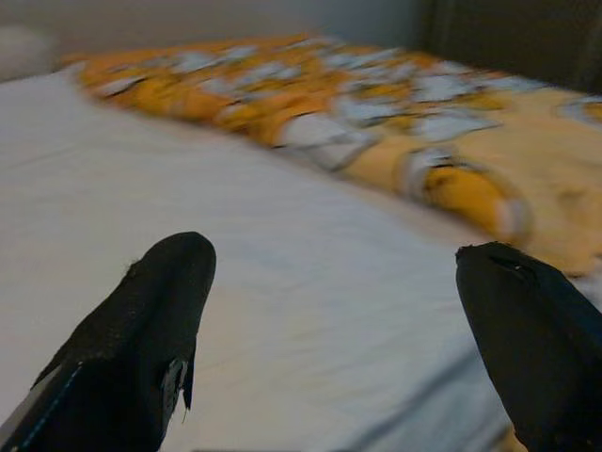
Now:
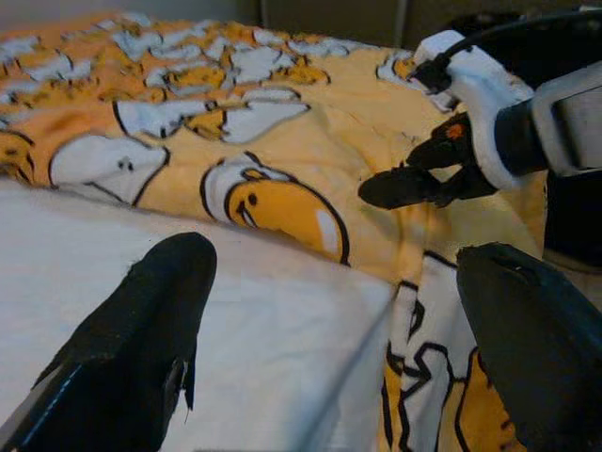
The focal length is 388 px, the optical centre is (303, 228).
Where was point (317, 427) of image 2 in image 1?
[476, 362]
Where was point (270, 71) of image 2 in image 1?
[453, 94]
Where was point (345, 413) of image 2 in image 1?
hidden
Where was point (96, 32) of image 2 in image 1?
[300, 47]
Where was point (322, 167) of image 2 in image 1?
[509, 168]
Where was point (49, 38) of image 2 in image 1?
[264, 48]
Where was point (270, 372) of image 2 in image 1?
[442, 309]
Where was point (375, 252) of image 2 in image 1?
[549, 247]
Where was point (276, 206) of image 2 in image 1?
[463, 190]
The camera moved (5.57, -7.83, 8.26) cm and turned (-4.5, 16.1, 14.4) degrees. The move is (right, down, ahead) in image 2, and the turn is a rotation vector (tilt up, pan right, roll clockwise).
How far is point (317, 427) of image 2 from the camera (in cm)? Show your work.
Same point in image 1: (476, 362)
Lens distortion: small
Corrected for the turn = (476, 362) rotated by (4.5, -16.1, -14.4) degrees = (377, 290)
Disparity in y = 290 − 427 = -137 px
Pixels from centre = 290 − 228 = 62 px
Depth = (focal length × move down − pixels from centre × move ahead) / disparity = (388 × (-7.83) − 62 × 8.26) / (-137) = (-3038.04 − 512.12) / (-137) = -3550.16 / (-137) = 25.9 cm
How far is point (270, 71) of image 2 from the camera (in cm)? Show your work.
Same point in image 1: (453, 94)
Lens distortion: small
Corrected for the turn = (453, 94) rotated by (4.5, -16.1, -14.4) degrees = (301, 48)
Disparity in x = 301 − 270 = 31 px
Pixels from centre = 301 − 303 = -2 px
Depth = (focal length × move right − pixels from centre × move ahead) / disparity = (388 × 5.57 − (-2) × 8.26) / 31 = (2161.16 − (-16.52)) / 31 = 2177.68 / 31 = 70.2 cm
